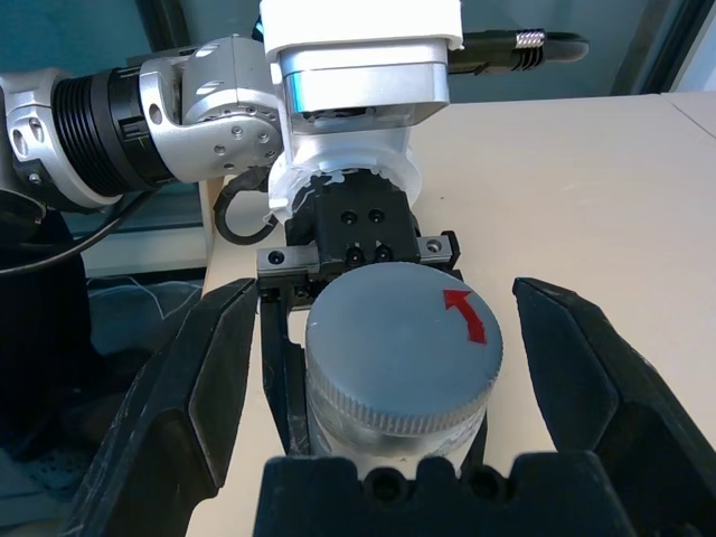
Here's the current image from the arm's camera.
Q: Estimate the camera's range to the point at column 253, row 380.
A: 0.309 meters.
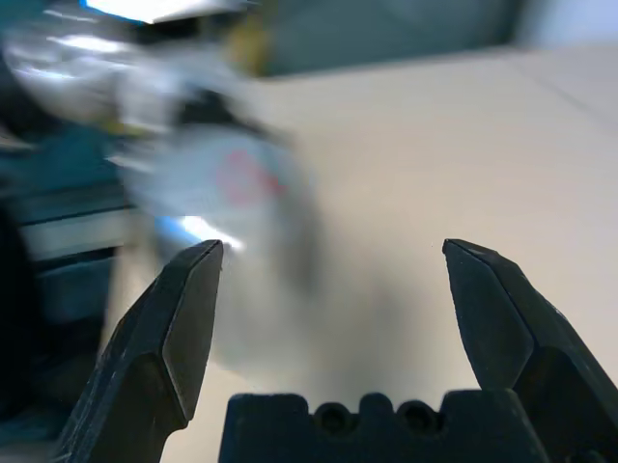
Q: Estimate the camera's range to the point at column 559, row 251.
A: 0.333 meters.
